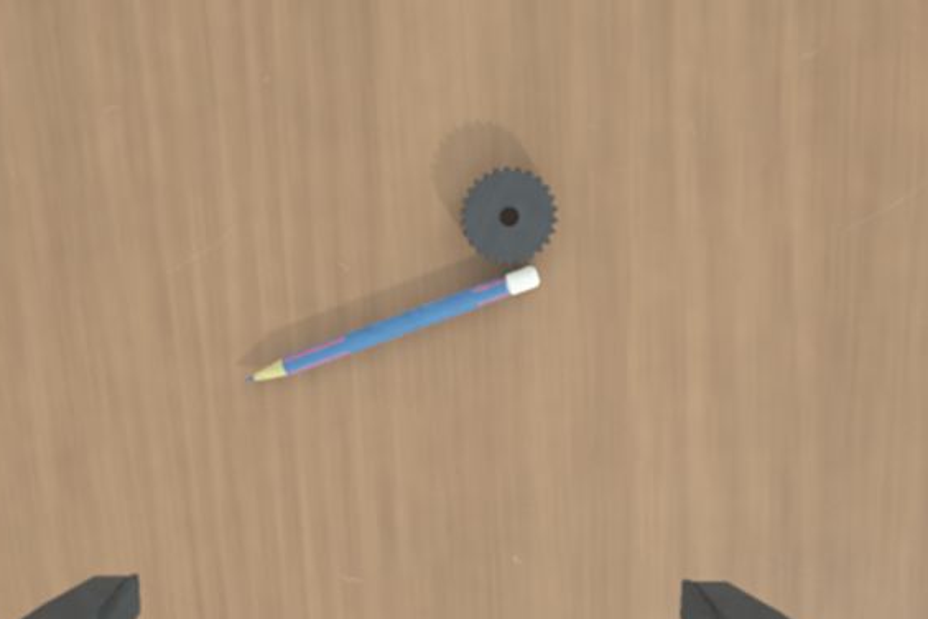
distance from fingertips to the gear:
0.193m
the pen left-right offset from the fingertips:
0.003m to the left
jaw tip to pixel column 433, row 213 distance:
0.200m
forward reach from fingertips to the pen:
0.186m
